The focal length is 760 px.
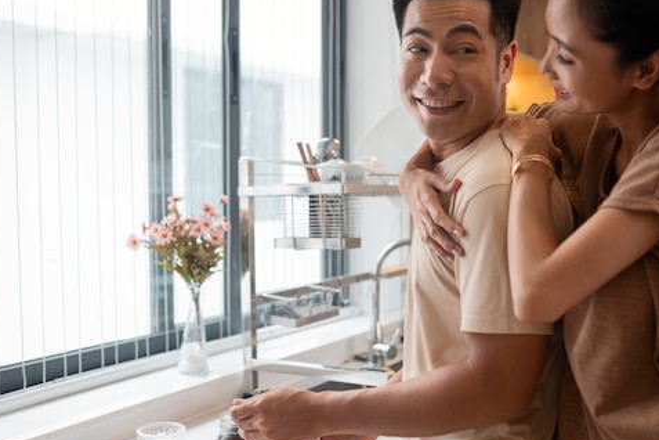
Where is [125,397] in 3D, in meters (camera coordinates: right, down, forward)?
(-0.47, 0.41, 1.73)

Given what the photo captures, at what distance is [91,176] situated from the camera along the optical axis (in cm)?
188

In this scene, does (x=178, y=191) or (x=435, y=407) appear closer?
(x=435, y=407)

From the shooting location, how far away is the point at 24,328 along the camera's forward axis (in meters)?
1.74

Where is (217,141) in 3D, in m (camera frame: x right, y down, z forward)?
(-0.35, -0.24, 2.35)

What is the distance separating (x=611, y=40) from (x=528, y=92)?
2.60 meters

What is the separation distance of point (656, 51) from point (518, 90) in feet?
8.46

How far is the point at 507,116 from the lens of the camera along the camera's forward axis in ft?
3.85

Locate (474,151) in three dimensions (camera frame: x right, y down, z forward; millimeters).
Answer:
(215, -101, 1117)

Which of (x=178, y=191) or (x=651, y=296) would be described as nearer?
(x=651, y=296)

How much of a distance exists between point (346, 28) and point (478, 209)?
2.06m

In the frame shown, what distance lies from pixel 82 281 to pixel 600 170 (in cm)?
130

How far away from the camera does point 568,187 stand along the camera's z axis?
1055mm

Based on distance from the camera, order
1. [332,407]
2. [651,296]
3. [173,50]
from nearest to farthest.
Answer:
[651,296], [332,407], [173,50]

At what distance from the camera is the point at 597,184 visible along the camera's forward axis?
1.03 m

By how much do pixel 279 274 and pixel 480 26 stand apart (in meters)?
1.57

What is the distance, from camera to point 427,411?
999 mm

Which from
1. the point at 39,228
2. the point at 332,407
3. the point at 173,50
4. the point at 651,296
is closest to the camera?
the point at 651,296

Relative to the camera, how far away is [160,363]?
202cm

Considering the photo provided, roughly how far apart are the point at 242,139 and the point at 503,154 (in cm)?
151

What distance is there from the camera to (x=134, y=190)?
2.02m

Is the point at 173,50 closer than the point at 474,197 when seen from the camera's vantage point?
No

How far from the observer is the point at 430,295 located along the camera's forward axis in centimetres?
109
